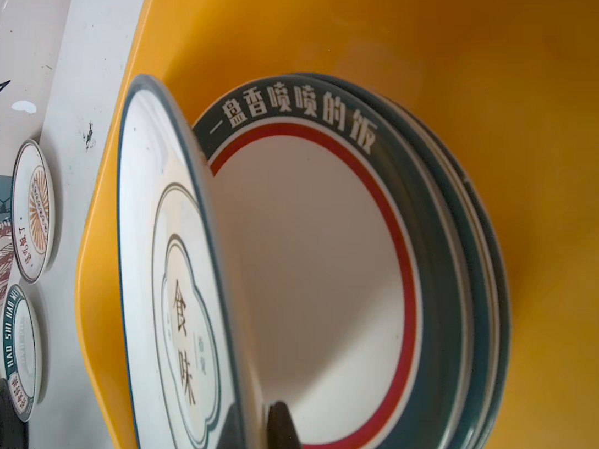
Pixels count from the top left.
Tell me the distance from the viewpoint to the spot at [11, 70]. Measure in mm. Answer in JSON.
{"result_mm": 420}
Not the pixel distance, the real one: how far is the spot at [128, 101] from the spot at [487, 381] in mm? Answer in JSON.
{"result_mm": 155}
Along the viewing direction, how far away is the spot at [247, 151] in mm? Answer in JSON.
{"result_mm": 144}
The spot at [360, 217] is how far from the camera in mm? Answer in JSON.
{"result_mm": 114}
What's nearer the camera in this picture, the spot at [128, 101] or the spot at [487, 381]? Answer in JSON.
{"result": "spot at [487, 381]"}
What's the difference between how far the spot at [101, 394] is and how far the spot at [457, 328] is from the camera in mm? Answer in JSON.
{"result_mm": 100}
How much distance lies between the spot at [11, 70] and the spot at [247, 151], point to point in mm? Answer in JSON.
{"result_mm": 467}
